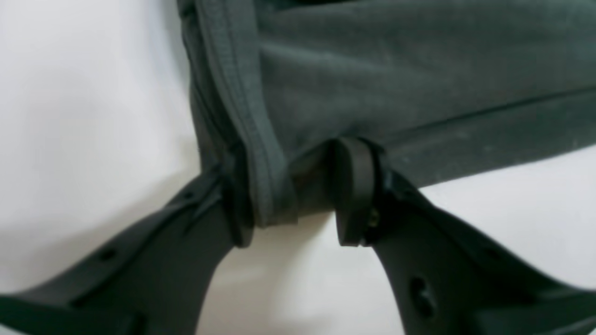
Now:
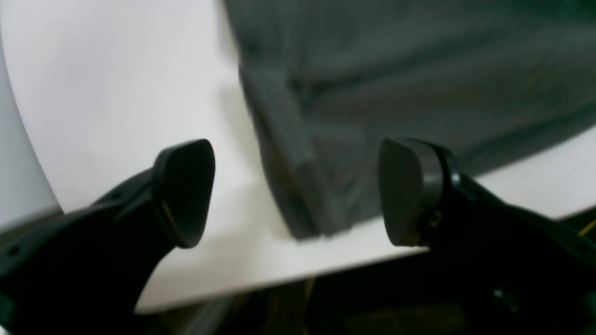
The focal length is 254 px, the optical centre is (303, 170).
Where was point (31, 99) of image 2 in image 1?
out of view
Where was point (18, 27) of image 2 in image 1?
out of view
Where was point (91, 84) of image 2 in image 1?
out of view
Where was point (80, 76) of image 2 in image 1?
out of view
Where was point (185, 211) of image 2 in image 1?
on the gripper
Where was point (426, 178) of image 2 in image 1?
on the gripper
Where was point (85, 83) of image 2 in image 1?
out of view
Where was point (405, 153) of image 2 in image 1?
on the gripper
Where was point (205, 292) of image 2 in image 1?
out of view
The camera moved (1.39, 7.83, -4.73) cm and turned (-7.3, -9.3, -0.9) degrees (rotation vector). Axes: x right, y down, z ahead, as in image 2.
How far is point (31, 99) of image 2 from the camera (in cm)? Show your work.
In image 1: out of view, so can't triangulate
Depth by eye ~ 25.3 cm
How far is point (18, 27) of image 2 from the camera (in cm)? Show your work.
In image 1: out of view, so can't triangulate
Depth by eye ~ 23.7 cm
